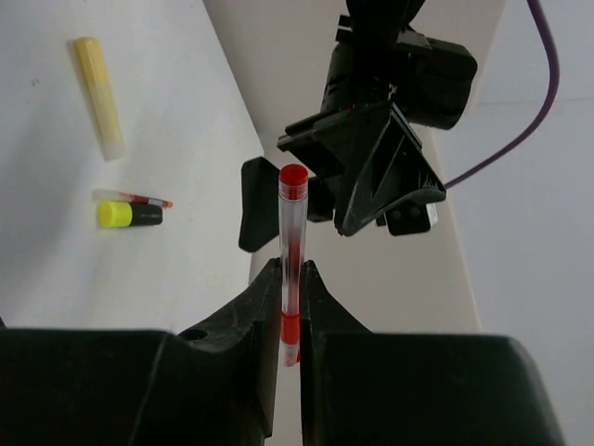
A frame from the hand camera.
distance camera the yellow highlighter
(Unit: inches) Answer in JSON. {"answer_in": 13.6}
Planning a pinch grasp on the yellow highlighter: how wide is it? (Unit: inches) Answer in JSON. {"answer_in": 0.8}
